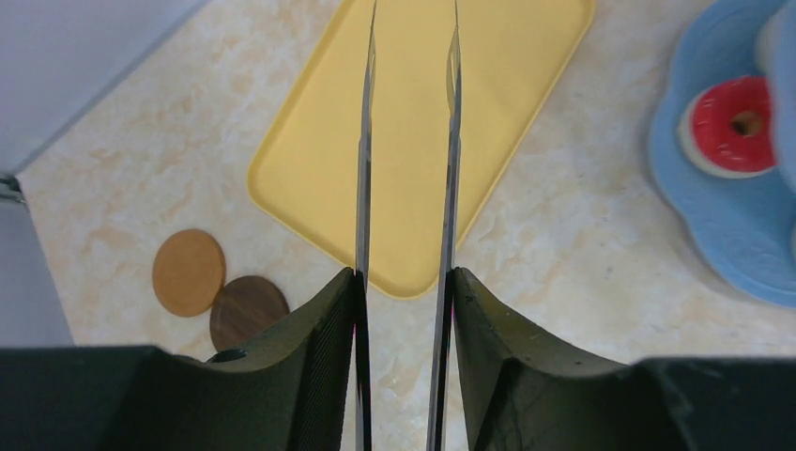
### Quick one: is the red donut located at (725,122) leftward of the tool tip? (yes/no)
No

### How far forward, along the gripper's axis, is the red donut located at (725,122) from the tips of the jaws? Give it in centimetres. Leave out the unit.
14.3

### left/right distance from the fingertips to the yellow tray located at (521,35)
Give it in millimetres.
100 right

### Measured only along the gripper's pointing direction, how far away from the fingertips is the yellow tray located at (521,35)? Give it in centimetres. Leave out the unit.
26.9

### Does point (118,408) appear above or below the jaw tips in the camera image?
Below

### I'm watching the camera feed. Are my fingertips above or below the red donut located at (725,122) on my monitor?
Below

